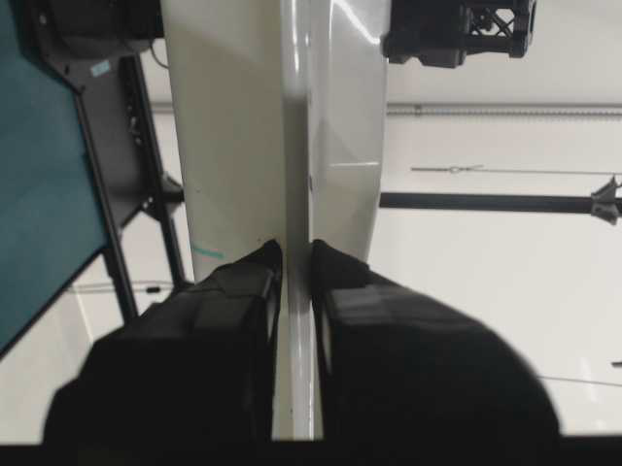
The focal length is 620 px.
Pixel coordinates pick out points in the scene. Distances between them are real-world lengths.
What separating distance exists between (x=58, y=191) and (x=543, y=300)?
119.1 cm

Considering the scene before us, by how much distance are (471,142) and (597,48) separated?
30.0 centimetres

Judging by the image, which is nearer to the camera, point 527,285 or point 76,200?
point 76,200

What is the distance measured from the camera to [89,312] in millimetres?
1985

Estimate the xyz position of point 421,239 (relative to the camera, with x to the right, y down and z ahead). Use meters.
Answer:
(0.296, 0.025, 1.503)

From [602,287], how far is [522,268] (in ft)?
0.625

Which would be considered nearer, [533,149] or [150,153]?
[150,153]

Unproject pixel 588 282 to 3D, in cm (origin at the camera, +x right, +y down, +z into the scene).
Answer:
(68.7, 12.8, 146.5)

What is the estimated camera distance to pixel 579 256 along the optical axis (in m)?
1.440

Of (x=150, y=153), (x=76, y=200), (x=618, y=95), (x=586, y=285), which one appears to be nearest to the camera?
(x=76, y=200)

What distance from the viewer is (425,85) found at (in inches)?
51.55

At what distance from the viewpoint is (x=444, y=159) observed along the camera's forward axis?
136.9 cm

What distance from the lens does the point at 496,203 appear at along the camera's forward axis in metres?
0.858

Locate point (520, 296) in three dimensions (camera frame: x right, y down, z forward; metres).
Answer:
(0.543, 0.166, 1.519)

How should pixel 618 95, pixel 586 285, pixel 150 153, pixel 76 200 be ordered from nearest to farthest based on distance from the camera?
1. pixel 76 200
2. pixel 150 153
3. pixel 618 95
4. pixel 586 285

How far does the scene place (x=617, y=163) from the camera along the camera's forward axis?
128.8 centimetres

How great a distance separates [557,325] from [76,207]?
48.00 inches

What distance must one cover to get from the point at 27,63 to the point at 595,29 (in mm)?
1028

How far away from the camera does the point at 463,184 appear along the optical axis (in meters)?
1.387

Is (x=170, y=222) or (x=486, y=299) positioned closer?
(x=170, y=222)

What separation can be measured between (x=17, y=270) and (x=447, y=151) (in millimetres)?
951

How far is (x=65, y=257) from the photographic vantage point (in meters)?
0.778

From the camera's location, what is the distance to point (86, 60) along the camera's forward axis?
76.3 cm
